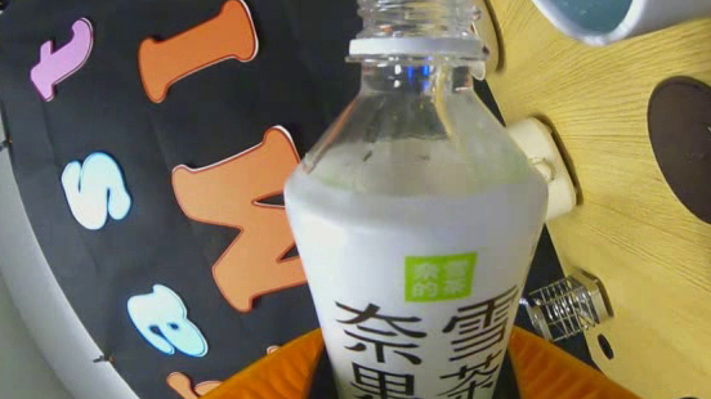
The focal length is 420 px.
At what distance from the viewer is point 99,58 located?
81.2 cm

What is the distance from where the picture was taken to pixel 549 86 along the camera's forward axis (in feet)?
1.131

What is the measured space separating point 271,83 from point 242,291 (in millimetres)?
480

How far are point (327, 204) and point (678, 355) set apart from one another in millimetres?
361

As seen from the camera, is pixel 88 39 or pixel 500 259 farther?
pixel 88 39

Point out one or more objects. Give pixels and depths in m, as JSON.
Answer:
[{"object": "bottle", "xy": [415, 273], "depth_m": 0.078}, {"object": "dark round coaster", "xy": [705, 151], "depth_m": 0.150}]

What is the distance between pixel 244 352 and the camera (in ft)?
2.913

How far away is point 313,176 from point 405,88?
2.8 centimetres

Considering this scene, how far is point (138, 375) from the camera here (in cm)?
102.6

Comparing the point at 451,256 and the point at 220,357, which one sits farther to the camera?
the point at 220,357

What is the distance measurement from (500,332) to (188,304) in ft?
3.044

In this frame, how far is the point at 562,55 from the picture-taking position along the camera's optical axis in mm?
278

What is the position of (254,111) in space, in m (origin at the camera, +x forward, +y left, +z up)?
(0.755, 0.191, 0.182)

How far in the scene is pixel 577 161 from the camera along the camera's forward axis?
1.166 ft

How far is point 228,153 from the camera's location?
2.563ft

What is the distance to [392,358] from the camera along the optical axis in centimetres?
9.1

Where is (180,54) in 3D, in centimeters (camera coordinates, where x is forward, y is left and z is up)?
(76.5, 36.8, 32.2)

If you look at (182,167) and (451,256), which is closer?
(451,256)
